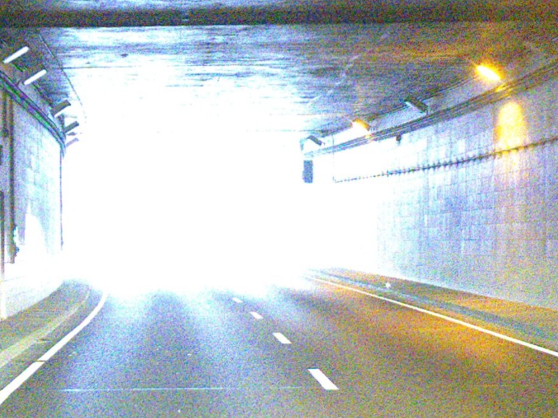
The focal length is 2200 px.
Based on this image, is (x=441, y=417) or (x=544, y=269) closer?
(x=441, y=417)

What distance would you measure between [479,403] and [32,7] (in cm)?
1267

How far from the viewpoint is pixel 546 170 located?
3797 cm

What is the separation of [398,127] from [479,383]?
132 feet

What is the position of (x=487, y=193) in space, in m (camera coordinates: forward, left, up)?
(45.20, -4.27, 0.30)

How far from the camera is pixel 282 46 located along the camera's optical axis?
37256 millimetres

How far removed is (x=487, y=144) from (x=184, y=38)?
38.2 feet

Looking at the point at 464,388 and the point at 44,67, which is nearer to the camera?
the point at 464,388

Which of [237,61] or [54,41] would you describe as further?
[237,61]

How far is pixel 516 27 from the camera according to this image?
34268mm

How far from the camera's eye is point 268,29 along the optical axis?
34.4 metres

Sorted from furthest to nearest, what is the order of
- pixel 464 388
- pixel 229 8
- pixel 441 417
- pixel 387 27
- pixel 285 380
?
pixel 387 27 > pixel 229 8 > pixel 285 380 > pixel 464 388 > pixel 441 417

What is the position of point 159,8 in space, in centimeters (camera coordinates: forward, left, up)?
(3058, 167, 278)

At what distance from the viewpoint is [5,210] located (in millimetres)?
32792

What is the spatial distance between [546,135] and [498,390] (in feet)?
56.9

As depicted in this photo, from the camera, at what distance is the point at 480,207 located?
46538 millimetres

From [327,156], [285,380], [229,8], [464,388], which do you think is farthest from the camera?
[327,156]

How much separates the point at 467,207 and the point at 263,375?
25729mm

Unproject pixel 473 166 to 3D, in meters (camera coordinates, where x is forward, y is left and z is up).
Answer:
(47.51, -4.18, 0.91)

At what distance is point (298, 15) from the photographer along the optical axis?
31.9 metres

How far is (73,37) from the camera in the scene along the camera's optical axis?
115 ft

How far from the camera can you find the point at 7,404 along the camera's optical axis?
1951 centimetres

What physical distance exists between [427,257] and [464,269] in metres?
6.95
